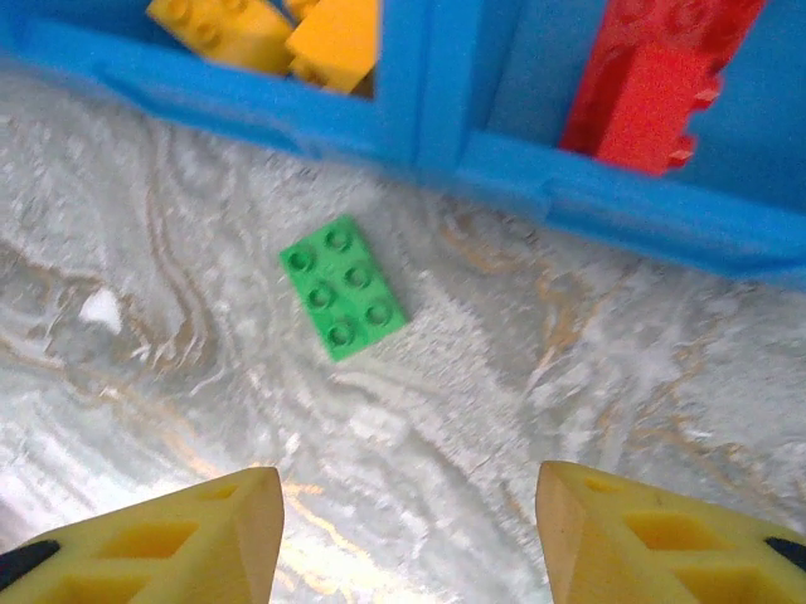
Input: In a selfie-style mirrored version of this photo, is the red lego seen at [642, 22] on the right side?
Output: No
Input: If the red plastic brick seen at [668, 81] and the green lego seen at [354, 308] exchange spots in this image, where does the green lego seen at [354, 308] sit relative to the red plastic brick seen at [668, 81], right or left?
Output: Right
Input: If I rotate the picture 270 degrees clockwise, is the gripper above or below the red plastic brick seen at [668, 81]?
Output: Below
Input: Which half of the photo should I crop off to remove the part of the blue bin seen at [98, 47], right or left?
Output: Left
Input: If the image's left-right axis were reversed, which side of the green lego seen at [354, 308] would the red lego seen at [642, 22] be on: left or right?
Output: Left
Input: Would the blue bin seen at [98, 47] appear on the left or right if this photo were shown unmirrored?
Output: Left
